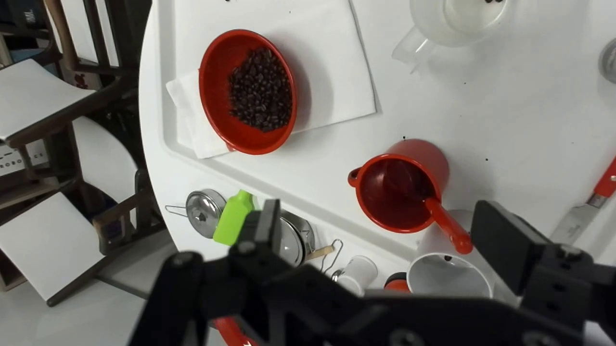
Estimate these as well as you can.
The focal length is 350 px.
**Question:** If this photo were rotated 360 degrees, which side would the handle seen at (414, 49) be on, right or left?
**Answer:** right

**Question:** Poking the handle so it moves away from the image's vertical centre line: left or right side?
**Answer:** left

